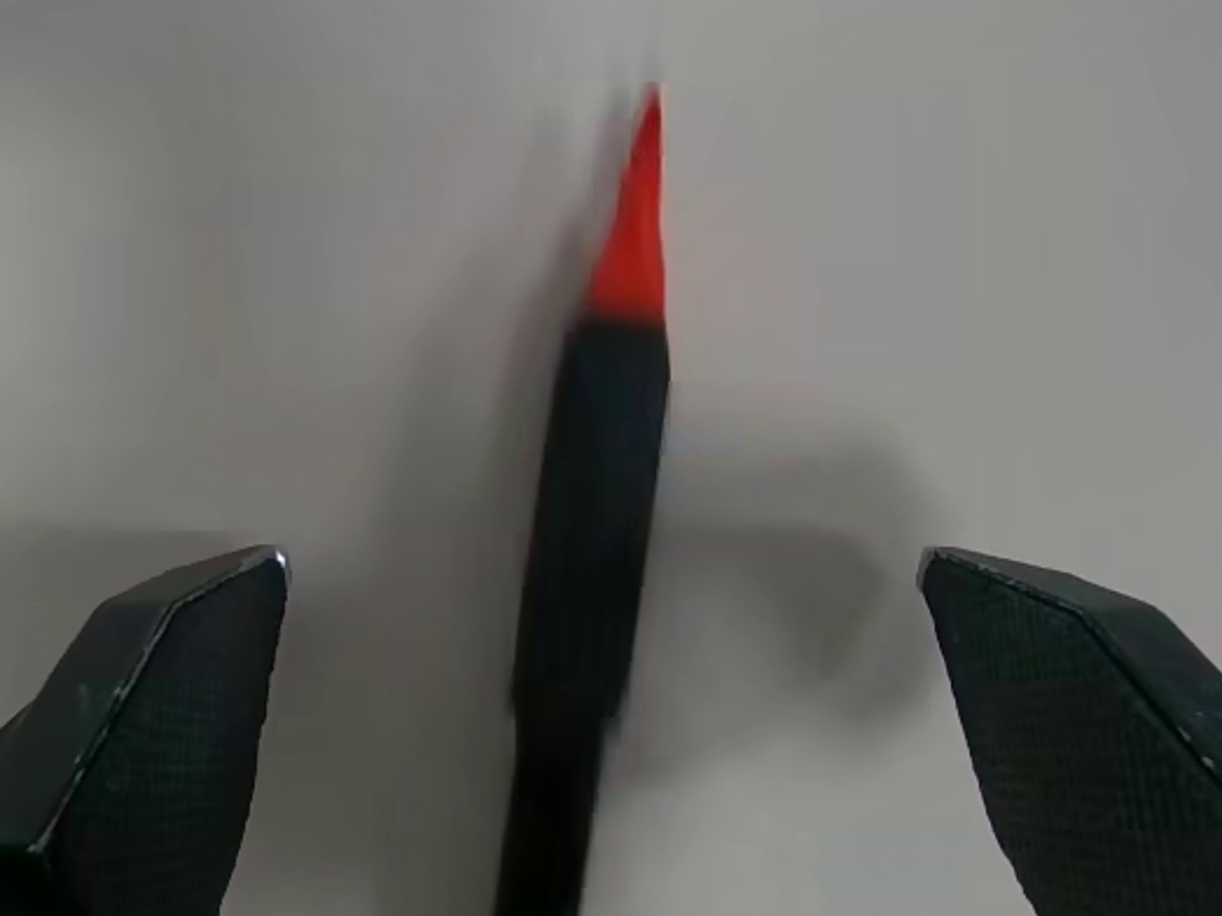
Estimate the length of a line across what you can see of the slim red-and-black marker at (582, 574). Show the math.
True span ≈ 1.3 cm
Opposite edges: (527, 566), (642, 584)
Span in the image = √((642 - 527)² + (584 - 566)²) = 116 px
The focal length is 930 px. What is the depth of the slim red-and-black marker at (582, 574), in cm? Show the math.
Depth = focal length × true span / span in the image = 930 × 1.3 / 116 = 10.4 cm
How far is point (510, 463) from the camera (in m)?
0.103
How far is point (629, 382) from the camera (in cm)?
9.9
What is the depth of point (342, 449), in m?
0.102
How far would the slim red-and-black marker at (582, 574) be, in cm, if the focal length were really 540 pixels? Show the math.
Depth = focal length × true span / span in the image = 540 × 1.3 / 116 = 6.1 cm
